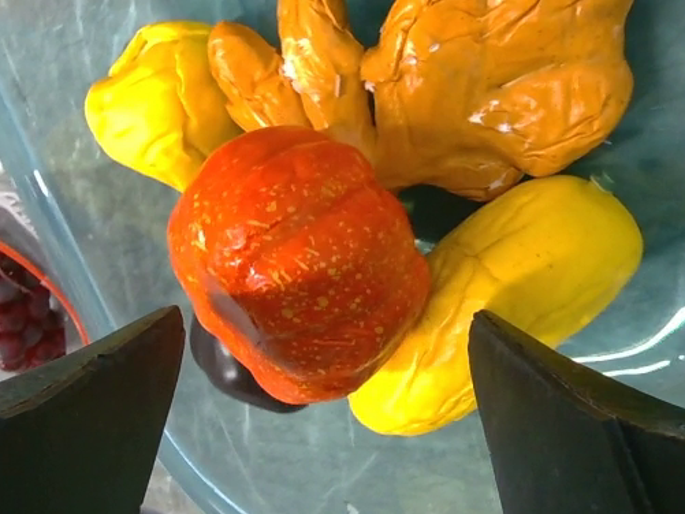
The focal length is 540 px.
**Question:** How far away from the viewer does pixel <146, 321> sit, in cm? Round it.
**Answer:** 13 centimeters

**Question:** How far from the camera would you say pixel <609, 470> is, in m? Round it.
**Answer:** 0.07 meters

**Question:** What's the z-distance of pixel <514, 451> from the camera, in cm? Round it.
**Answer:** 11 centimeters

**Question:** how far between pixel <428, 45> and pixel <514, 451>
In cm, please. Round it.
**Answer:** 10 centimeters

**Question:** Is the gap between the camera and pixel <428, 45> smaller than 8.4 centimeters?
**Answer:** no

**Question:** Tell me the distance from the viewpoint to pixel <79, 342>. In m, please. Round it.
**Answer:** 0.42 meters

